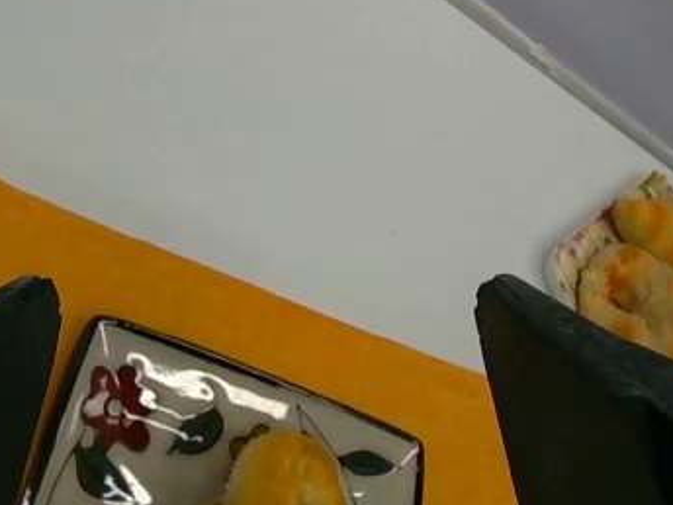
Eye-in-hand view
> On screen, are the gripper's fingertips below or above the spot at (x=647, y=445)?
Above
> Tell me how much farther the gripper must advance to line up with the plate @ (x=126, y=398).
0.074 metres
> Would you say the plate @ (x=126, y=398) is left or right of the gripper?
Left
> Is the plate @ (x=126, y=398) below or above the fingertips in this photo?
Below
